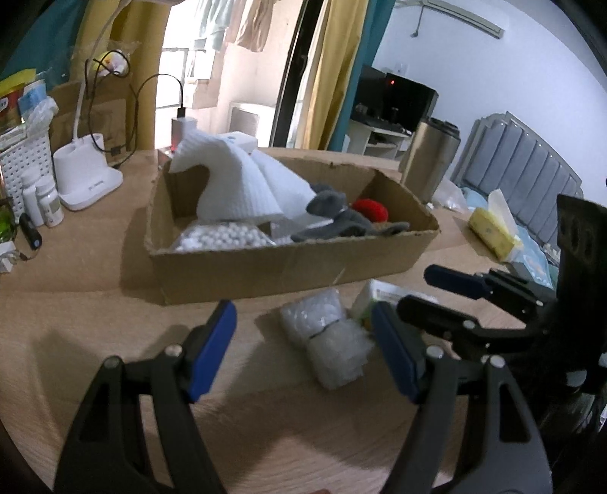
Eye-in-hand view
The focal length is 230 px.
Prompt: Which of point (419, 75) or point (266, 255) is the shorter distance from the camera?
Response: point (266, 255)

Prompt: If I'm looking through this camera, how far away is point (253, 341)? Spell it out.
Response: six inches

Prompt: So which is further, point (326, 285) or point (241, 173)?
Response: point (326, 285)

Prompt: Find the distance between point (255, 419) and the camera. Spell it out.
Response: four inches

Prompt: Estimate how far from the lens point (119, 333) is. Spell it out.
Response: five inches

